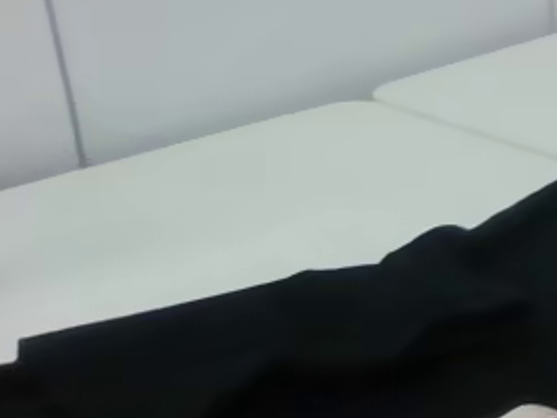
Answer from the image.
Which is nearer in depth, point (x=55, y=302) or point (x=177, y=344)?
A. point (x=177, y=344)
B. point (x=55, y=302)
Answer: A. point (x=177, y=344)
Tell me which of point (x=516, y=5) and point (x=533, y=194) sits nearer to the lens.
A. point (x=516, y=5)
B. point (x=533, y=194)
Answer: B. point (x=533, y=194)
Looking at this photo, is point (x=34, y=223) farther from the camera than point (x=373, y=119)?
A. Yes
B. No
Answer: B. No
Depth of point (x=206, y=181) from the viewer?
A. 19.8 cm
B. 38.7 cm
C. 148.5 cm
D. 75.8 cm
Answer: D. 75.8 cm
